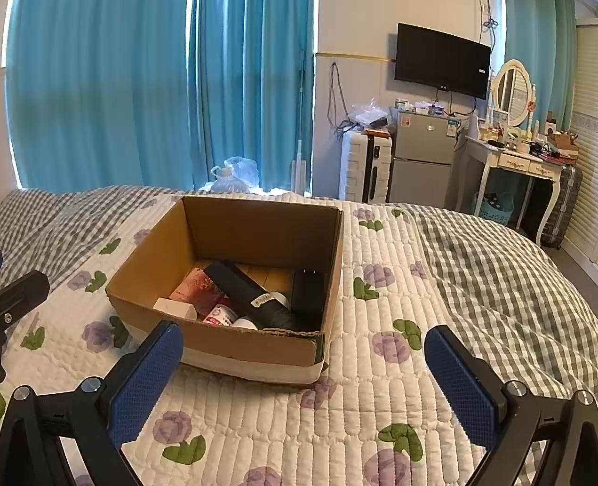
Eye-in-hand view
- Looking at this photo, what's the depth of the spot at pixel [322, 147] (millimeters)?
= 2095
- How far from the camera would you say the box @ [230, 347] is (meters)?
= 0.235
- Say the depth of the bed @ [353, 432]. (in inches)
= 8.9
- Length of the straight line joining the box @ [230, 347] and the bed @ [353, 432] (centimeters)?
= 13.9
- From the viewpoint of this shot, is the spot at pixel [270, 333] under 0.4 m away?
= Yep
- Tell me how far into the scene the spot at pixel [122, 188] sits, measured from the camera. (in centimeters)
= 61.0
